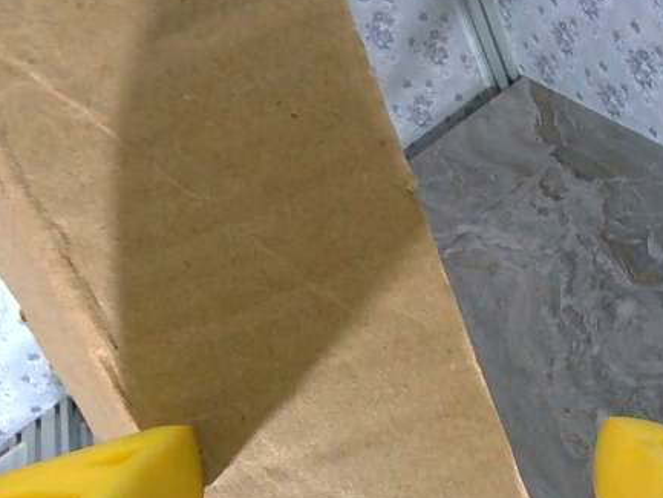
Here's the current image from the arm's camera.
- farther item, point (536,250) vs point (132,98): Point (536,250).
- camera distance point (548,187) minus point (319,249): 55 centimetres.
- point (132,483) depth value: 8 centimetres.
